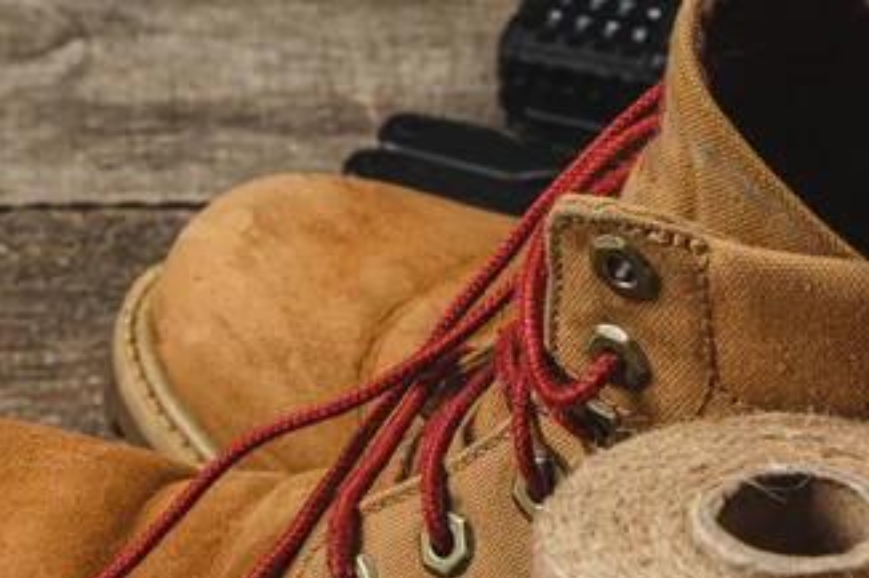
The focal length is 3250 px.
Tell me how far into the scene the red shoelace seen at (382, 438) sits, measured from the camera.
0.678 m

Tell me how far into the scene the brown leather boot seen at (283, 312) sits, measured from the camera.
0.791 m

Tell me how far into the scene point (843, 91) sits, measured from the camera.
0.643 m

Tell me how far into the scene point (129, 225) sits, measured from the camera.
0.956 m

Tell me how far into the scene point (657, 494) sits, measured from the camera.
0.558 m

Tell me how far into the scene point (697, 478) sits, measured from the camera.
0.561 m

